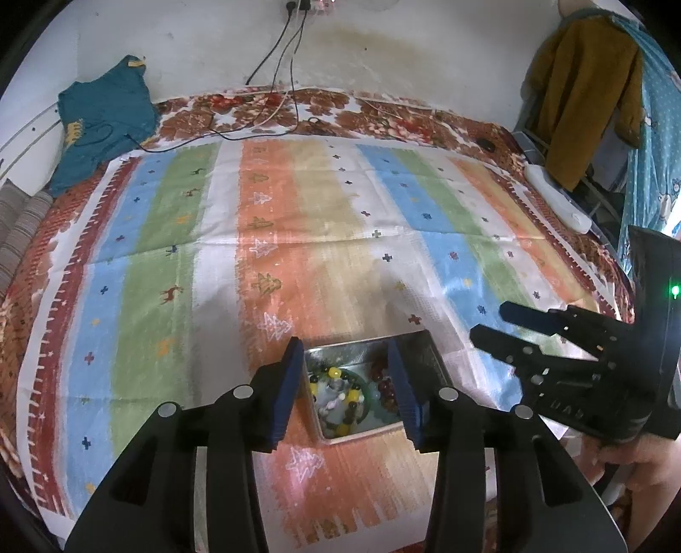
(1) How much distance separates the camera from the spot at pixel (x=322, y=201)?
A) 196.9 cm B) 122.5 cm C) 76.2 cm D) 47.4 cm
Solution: D
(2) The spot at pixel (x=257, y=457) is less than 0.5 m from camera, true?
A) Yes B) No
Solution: A
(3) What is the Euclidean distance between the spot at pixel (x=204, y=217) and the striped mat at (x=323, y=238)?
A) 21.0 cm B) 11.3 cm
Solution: A
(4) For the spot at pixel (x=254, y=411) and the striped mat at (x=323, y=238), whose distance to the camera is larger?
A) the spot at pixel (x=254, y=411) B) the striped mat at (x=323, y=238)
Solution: B
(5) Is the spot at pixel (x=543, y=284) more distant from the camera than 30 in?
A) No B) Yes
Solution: A
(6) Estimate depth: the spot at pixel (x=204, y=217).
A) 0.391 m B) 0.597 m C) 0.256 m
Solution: A
